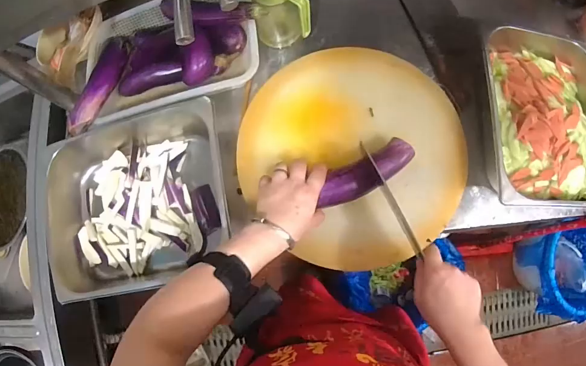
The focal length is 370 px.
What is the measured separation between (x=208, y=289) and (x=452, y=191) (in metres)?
0.395

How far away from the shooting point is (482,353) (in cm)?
33.7

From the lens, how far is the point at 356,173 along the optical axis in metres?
0.532

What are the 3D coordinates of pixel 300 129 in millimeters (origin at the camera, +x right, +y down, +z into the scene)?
(11, -86, 593)

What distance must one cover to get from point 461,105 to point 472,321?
376mm

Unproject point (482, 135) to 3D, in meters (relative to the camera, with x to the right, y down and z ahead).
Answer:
(0.316, -0.091, 0.573)

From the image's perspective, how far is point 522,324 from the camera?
1271 millimetres

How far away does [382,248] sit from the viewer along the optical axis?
0.541 metres

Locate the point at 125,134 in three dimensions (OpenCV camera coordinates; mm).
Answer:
(-287, -92, 592)

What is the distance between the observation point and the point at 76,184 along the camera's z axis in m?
0.595

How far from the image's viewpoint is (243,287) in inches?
16.19

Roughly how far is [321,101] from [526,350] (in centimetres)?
145.4

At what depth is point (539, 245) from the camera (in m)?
1.049

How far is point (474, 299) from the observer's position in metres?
0.381

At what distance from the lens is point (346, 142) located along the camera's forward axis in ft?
1.902
